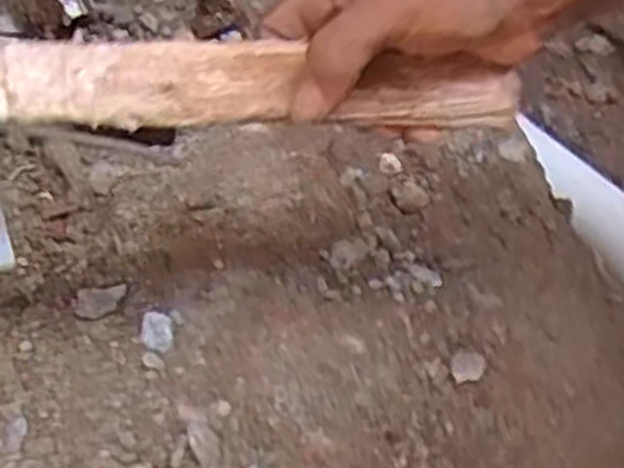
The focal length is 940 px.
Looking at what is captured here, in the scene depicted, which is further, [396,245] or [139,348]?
[396,245]

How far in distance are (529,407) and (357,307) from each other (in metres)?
0.131

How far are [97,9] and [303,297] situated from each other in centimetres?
27.2

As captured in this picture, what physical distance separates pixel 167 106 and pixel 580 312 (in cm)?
41.4

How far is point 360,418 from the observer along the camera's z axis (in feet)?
1.901

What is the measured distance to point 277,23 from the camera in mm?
420

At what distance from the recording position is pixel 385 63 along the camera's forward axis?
40.5 cm

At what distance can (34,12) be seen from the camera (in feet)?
2.082

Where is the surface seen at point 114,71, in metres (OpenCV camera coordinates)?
(-0.080, -0.066, 0.374)

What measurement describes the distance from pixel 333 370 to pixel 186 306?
0.101m

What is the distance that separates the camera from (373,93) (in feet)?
1.329

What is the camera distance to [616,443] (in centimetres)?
66.8

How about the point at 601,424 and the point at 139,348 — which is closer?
the point at 139,348

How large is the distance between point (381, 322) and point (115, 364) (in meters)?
0.184

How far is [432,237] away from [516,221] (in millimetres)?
81

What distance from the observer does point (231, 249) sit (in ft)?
1.964

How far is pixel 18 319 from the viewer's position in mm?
521

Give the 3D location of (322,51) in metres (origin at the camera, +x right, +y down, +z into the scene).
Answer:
(0.004, -0.073, 0.375)

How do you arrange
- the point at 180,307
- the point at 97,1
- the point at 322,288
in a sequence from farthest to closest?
the point at 97,1 → the point at 322,288 → the point at 180,307

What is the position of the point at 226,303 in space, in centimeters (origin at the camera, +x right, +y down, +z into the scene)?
(-5.3, 4.2, 57.2)

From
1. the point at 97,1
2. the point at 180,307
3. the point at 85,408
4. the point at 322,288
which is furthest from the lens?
the point at 97,1

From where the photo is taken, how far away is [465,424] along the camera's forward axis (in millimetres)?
603

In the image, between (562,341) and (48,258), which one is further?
(562,341)
